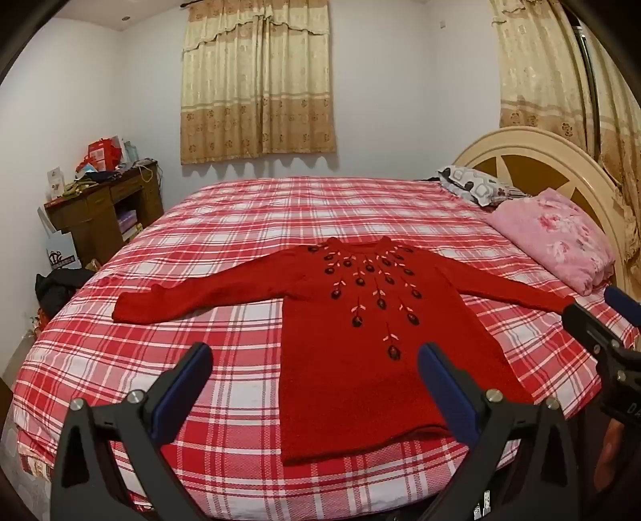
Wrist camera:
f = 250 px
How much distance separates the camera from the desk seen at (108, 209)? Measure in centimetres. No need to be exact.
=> approx. 133 centimetres
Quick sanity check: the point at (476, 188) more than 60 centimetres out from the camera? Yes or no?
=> yes
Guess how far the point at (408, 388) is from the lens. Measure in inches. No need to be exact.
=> approx. 11 inches
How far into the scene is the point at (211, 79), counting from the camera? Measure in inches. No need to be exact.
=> approx. 63 inches
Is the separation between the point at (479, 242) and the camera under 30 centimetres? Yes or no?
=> no
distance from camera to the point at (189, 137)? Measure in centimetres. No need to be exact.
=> approx. 187 centimetres
